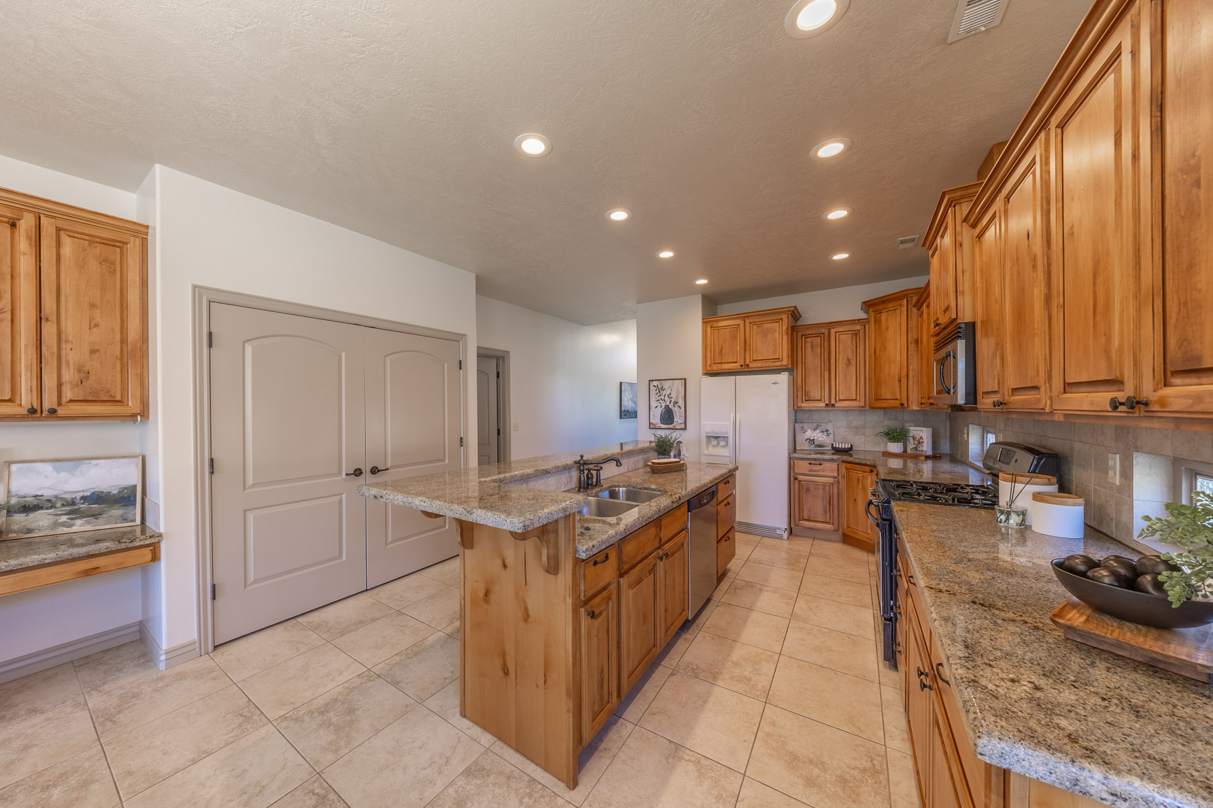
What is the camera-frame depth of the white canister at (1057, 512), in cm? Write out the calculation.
Edge pixels: (1031, 514), (1083, 514)
Real size parallel to the image plane ≈ 20.4 cm
Size in pixels = 1083 - 1031 = 52 px
Focal length ≈ 430 px
Distance from the camera = focal length · real size / size in pixels = 430 · 20.4 / 52 = 168.7 cm
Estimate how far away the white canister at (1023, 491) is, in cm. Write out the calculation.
Edge pixels: (998, 489), (1057, 489)
Real size parallel to the image plane ≈ 26.0 cm
Size in pixels = 1057 - 998 = 59 px
Distance from the camera = focal length · real size / size in pixels = 430 · 26.0 / 59 = 189.5 cm
